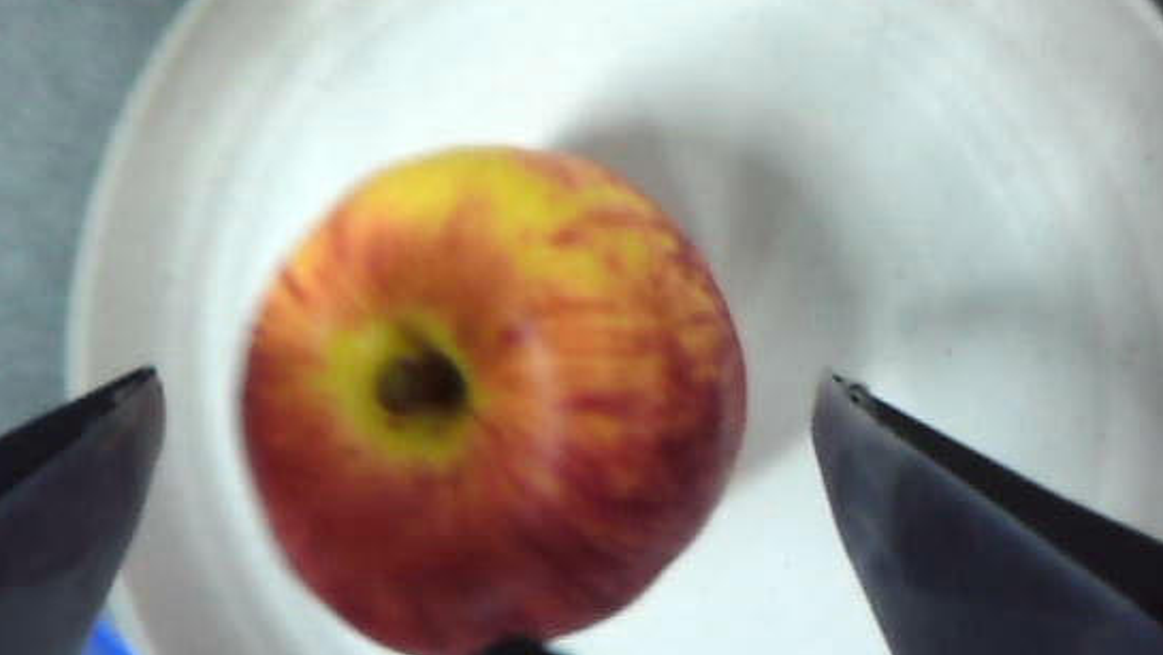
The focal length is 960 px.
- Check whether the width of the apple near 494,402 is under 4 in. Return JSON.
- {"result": true}
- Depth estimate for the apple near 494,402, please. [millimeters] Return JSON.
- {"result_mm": 118}
